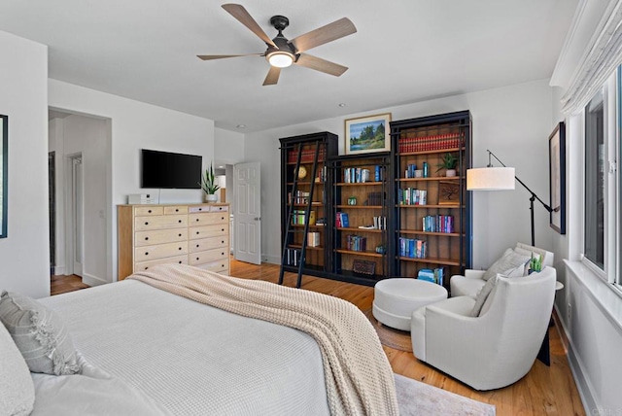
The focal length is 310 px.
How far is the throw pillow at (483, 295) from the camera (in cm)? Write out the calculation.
Edges: (493, 276), (472, 316)
True span ≈ 30.2 cm
Span in the image = √((493 − 472)² + (316 − 276)²) = 45 px
Distance = focal length × true span ÷ span in the image = 310 × 30.2 ÷ 45 = 208.0 cm
